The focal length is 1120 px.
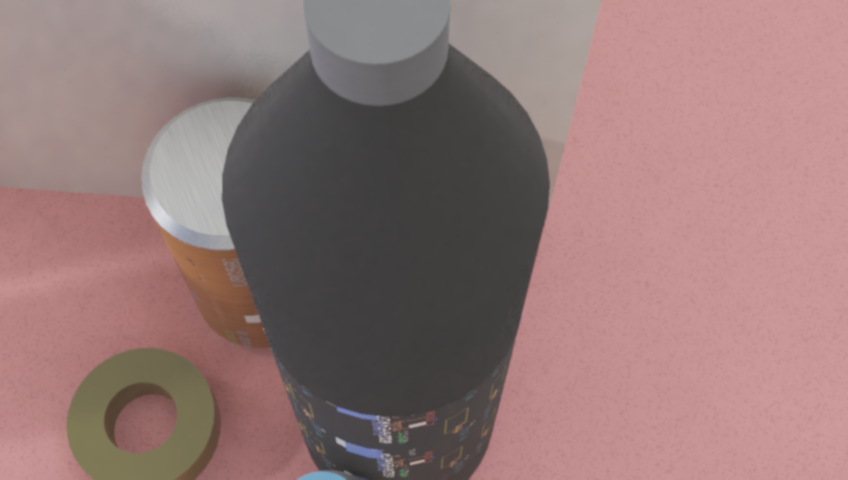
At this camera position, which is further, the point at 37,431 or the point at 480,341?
the point at 37,431

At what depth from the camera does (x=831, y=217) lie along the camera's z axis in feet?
1.816

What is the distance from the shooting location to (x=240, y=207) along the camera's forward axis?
28.5 centimetres

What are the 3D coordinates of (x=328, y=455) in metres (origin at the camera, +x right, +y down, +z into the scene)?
(-0.037, 0.084, 0.434)

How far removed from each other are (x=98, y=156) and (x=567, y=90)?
22.4cm

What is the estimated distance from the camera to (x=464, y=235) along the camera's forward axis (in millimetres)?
269

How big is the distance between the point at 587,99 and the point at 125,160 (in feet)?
0.771

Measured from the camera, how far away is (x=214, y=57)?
434mm

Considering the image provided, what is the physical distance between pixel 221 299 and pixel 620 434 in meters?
0.190

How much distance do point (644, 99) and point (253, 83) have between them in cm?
22.6

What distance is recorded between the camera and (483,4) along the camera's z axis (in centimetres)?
39.0

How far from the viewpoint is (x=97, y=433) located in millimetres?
487

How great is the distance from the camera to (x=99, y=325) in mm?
527

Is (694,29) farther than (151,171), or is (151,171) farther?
(694,29)

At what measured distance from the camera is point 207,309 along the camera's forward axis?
0.489 m

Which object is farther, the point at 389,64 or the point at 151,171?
the point at 151,171

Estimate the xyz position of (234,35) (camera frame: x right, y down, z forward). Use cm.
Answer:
(-7.1, -7.7, 41.9)

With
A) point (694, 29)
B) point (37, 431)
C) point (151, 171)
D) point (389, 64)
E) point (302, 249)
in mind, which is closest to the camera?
point (389, 64)

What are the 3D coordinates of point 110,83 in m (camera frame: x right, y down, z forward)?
(-0.129, -0.064, 0.458)

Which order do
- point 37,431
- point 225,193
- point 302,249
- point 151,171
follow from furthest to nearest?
point 37,431, point 151,171, point 225,193, point 302,249

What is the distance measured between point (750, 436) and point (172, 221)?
277mm

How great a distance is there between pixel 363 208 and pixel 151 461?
268mm

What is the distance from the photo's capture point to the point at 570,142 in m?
0.570
